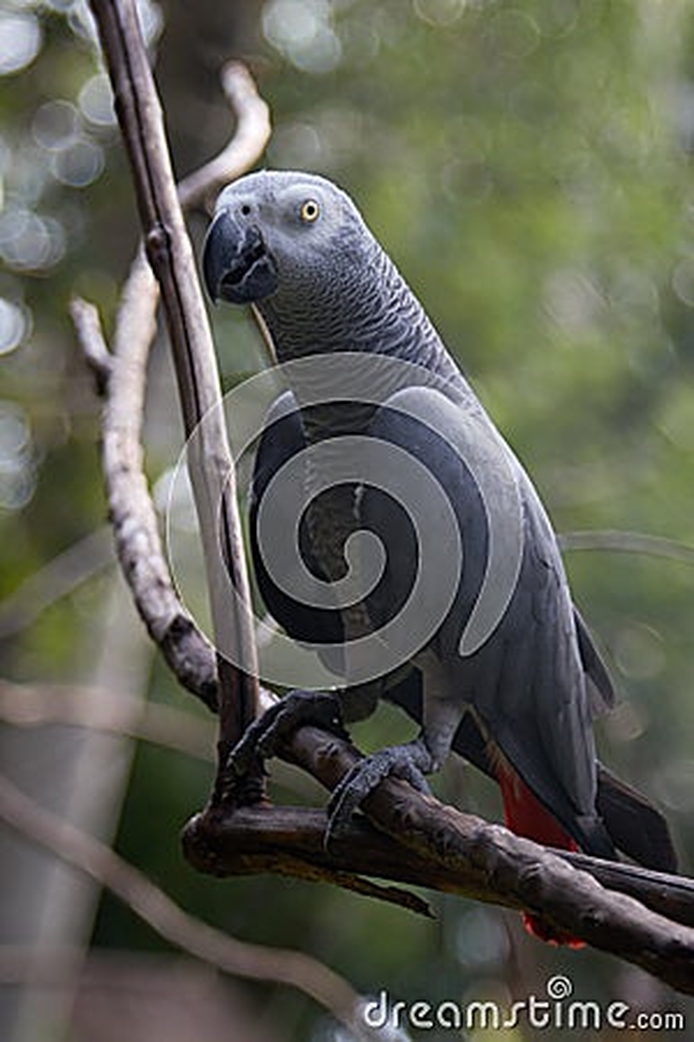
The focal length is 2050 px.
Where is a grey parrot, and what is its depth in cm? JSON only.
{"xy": [489, 499], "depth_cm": 80.6}
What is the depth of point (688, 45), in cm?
120.7
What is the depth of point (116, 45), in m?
0.843
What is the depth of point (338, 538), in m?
0.840
